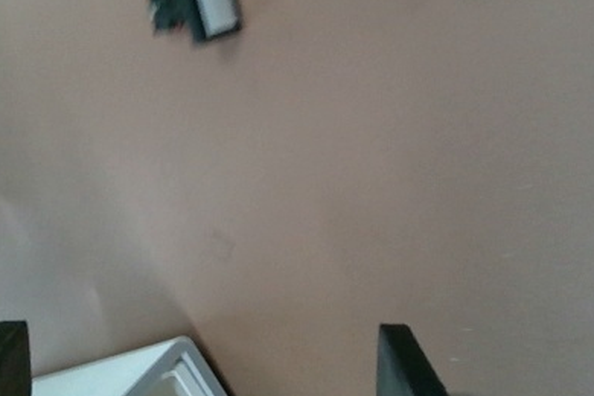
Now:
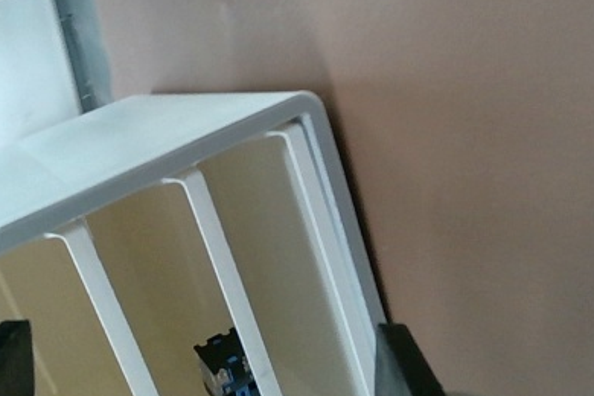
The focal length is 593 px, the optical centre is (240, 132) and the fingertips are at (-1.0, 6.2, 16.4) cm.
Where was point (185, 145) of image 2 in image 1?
out of view
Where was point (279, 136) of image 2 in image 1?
[171, 375]
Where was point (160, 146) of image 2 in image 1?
out of view
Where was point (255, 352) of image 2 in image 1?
out of view
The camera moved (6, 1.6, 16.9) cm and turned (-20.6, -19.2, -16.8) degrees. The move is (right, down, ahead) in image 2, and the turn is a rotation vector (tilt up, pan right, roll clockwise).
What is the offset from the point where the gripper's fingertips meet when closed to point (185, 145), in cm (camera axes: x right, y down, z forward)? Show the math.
Match in image 1: out of view, so can't triangulate
Estimated depth ≈ 30.9 cm
Right of the camera = (x - centre x) * depth / focal length = (185 - 240) * 30.9 / 593 = -2.9 cm
Down from the camera = (y - centre y) * depth / focal length = (145 - 132) * 30.9 / 593 = 0.7 cm
From the fingertips = (right, down, depth) - fingertips = (-2.9, 0.7, 30.9) - (-1.0, 6.2, 16.4) = (-1.9, -5.5, 14.5) cm
Is that point where the fingertips would close? no
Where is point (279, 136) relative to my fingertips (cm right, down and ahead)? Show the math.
Match in image 1: (171, 375)
Lens distortion: small
Corrected for the turn = (171, 375) rotated by (20.6, 19.2, 16.8) degrees = (336, 152)
Parallax in x = 336 - 279 = 57 px
Pixels from centre = 336 - 240 = 96 px
Depth = (focal length * move right - pixels from centre * move ahead) / parallax = (593 * 6 - 96 * 16.9) / 57 = (3558 - 1622.4) / 57 = 1935.6 / 57 = 34.0 cm
Right of the camera = (x - centre x) * depth / focal length = (279 - 240) * 34.0 / 593 = 2.2 cm
Down from the camera = (y - centre y) * depth / focal length = (136 - 132) * 34.0 / 593 = 0.2 cm
From the fingertips = (right, down, depth) - fingertips = (2.2, 0.2, 34.0) - (-1.0, 6.2, 16.4) = (3.2, -6.0, 17.6) cm
Is that point where the fingertips would close? no
